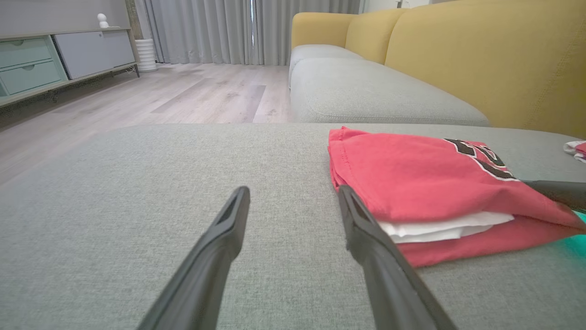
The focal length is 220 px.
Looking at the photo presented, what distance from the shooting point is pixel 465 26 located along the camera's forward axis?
0.78 meters

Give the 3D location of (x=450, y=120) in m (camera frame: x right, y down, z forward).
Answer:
(0.428, -0.148, 0.597)

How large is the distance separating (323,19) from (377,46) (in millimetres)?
1094

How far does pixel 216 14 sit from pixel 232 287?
381.1cm

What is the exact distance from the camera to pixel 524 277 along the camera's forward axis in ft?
0.53

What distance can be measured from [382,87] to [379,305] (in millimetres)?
769

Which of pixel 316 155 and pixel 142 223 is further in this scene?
pixel 316 155

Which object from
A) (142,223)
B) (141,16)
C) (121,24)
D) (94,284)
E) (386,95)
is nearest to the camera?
(94,284)

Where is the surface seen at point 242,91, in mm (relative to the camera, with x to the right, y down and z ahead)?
(-457, -751, 2012)

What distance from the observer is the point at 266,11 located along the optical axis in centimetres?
301.0

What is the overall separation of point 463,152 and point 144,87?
8.394 feet

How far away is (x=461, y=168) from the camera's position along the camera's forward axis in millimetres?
212

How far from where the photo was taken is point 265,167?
26.8 cm

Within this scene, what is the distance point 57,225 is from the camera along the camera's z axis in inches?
7.69

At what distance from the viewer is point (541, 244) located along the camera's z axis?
7.27 inches

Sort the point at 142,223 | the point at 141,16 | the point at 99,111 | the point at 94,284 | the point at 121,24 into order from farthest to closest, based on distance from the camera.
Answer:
the point at 141,16 > the point at 121,24 > the point at 99,111 > the point at 142,223 > the point at 94,284

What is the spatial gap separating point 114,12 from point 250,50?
164.2cm

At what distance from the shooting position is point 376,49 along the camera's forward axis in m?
1.58

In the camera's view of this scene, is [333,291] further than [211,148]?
No

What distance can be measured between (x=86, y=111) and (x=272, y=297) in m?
2.04

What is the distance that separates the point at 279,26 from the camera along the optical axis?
3.11 meters

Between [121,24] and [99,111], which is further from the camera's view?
[121,24]

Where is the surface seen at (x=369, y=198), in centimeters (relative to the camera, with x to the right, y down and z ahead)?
(6.2, 2.0, 18.3)
